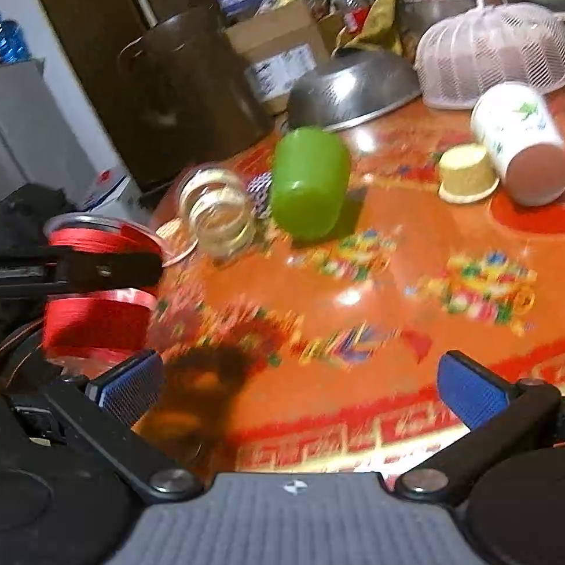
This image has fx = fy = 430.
(1) right or left: where does the green cup seen at 311,167 have to go to get to the white paper cup seen at 510,120?
Solution: right
(2) Seen from the camera, does the white paper cup seen at 510,120 have to move closer or farther to get over to the metal bowl seen at 359,85?
Solution: farther
(3) Check this for me: is the green cup seen at 311,167 wider than 4.3cm?
Solution: Yes
(4) If the robot picked up the metal bowl seen at 359,85 and set it down at the green cup seen at 311,167, would the object move farther from the camera or closer to the camera?
Solution: closer
(5) If the metal bowl seen at 359,85 stays put, which way does the white paper cup seen at 510,120 go to reach it, right or left?
Solution: left
